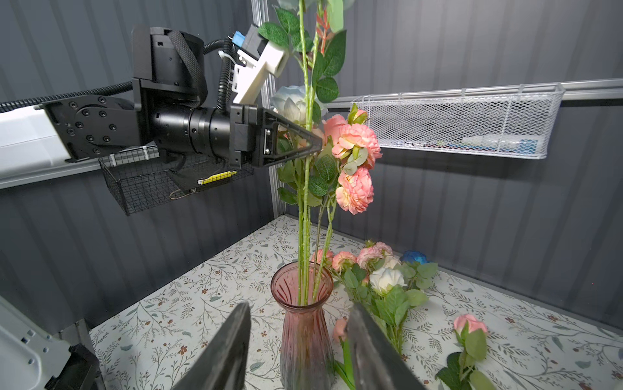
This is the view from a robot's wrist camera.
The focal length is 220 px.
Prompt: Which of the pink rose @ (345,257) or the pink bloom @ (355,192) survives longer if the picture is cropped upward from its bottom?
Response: the pink bloom

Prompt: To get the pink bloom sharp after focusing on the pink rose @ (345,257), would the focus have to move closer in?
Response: yes

